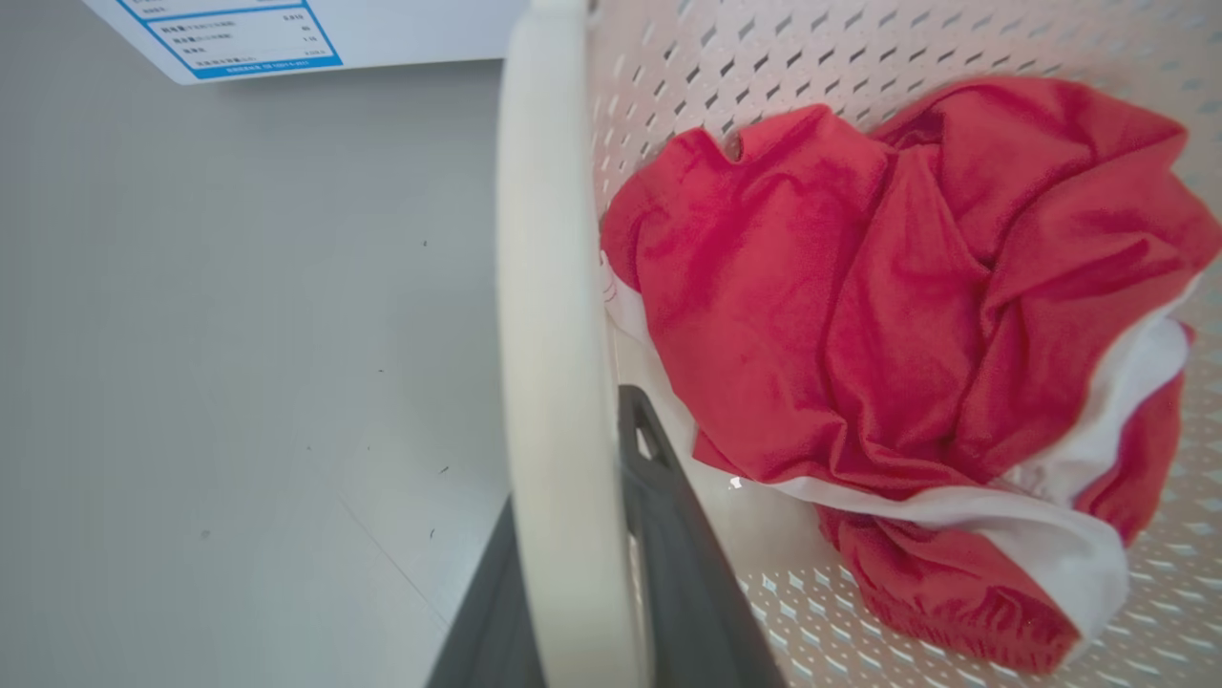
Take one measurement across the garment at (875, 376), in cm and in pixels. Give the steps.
True size ≈ 18.7 cm
Edges: (825, 536), (969, 82)
Apparent size = √((969 - 825)² + (536 - 82)²) = 476 px
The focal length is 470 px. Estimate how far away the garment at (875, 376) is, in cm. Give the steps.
Distance = focal length × true size / apparent size = 470 × 18.7 / 476 = 18.5 cm
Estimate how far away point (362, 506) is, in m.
0.191
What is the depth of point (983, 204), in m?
0.159
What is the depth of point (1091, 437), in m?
0.134
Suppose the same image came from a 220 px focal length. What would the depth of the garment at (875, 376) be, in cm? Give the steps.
Distance = focal length × true size / apparent size = 220 × 18.7 / 476 = 8.6 cm
